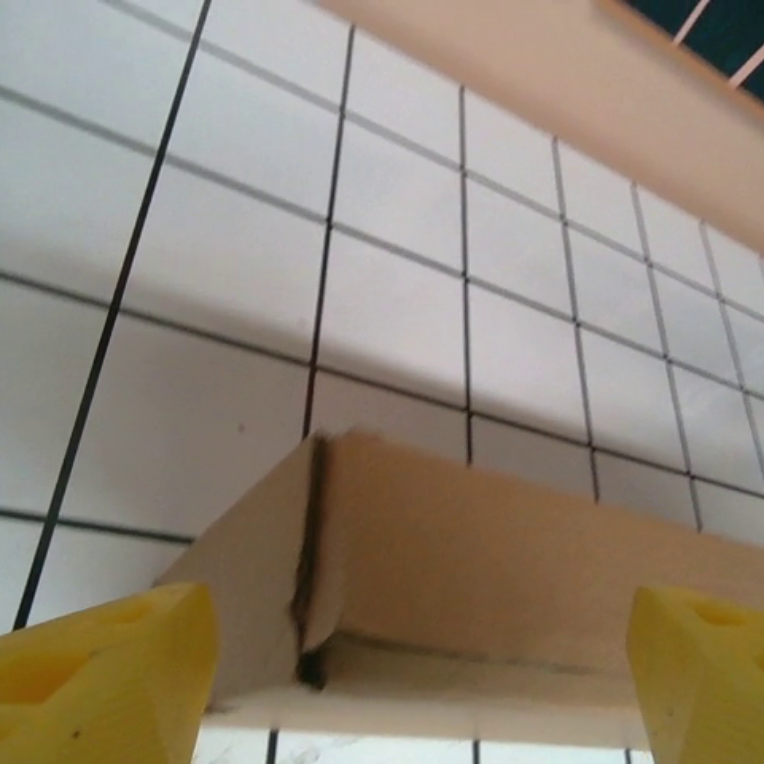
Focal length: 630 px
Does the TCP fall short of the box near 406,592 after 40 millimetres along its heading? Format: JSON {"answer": false}
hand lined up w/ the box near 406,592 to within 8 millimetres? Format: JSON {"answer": false}
